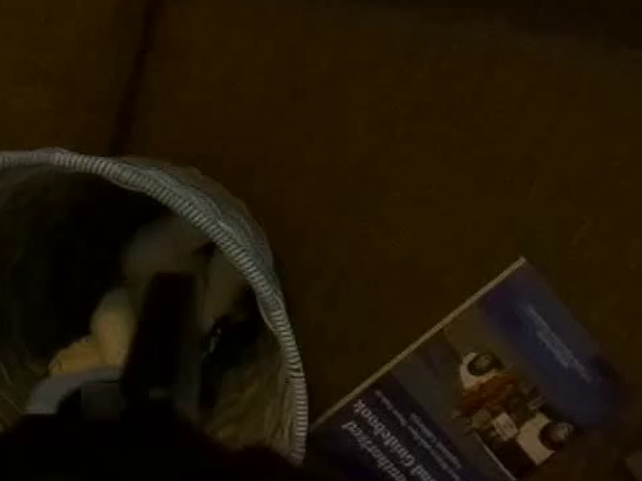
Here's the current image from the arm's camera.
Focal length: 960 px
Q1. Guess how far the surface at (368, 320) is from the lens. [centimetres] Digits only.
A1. 79.5

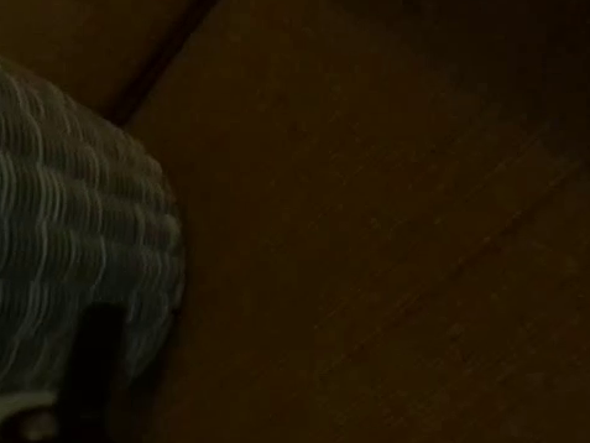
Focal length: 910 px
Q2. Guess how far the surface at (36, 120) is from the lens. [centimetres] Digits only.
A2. 46.6

